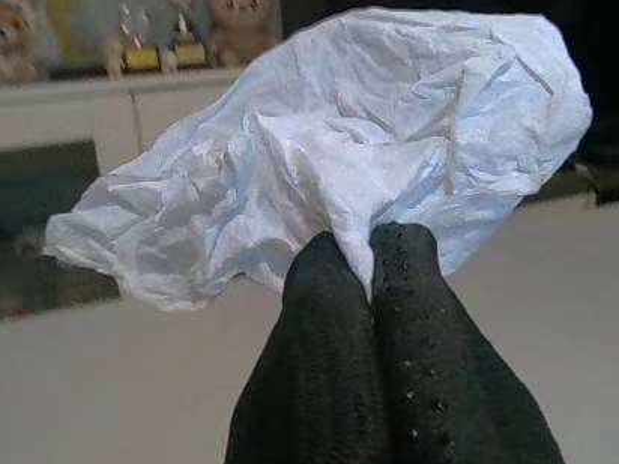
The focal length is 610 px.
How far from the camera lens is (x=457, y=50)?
0.391 ft

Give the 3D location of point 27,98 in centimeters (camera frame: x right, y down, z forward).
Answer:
(-37.0, -17.6, 79.3)

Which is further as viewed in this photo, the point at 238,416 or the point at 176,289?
the point at 176,289

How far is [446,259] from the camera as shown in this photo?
118mm

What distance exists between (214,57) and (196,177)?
1.044 metres

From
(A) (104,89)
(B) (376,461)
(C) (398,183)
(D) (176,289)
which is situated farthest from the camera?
(A) (104,89)

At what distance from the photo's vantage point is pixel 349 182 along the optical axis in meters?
0.108

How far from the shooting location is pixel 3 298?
87.4 cm

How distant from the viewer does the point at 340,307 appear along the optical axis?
73mm

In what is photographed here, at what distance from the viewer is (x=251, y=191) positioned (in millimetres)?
127

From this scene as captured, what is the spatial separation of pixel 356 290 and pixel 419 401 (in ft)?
0.063

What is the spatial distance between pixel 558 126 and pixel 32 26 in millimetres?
1026

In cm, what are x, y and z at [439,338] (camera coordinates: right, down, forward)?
(1.4, 1.2, 6.8)

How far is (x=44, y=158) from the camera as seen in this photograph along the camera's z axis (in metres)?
0.825

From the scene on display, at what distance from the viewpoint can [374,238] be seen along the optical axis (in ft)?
0.324

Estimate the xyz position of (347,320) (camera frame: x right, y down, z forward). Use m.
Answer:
(0.004, 0.010, 0.071)

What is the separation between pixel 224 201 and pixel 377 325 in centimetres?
6.3

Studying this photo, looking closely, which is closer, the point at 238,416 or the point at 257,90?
the point at 238,416

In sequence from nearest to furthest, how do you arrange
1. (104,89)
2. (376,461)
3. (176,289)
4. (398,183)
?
(376,461)
(398,183)
(176,289)
(104,89)

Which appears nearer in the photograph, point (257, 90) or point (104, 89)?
point (257, 90)

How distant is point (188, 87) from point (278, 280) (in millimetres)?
782

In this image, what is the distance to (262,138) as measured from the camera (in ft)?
0.409

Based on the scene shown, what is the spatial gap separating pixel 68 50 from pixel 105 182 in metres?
0.993
